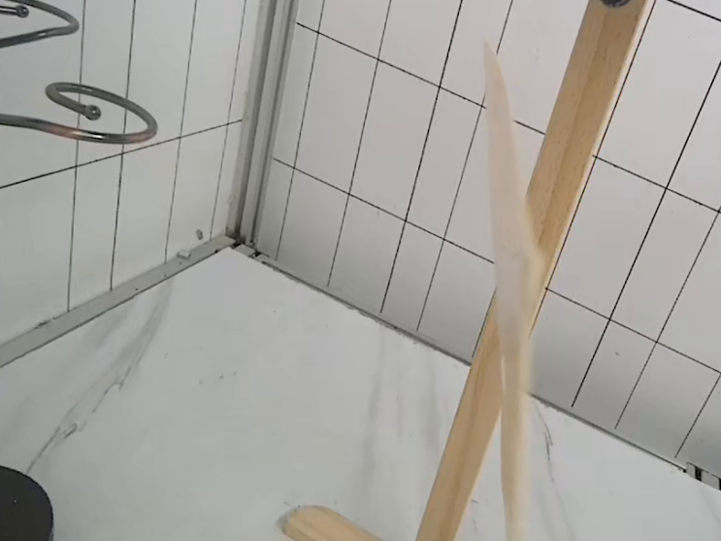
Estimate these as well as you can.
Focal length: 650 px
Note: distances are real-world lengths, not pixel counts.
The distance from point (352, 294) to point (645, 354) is 37.7 cm.
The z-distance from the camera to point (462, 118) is 71.9 cm.
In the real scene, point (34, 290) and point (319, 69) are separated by 35.6 cm, point to point.
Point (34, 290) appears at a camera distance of 66.8 cm.
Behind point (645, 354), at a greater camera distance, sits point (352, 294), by 17.4 cm.
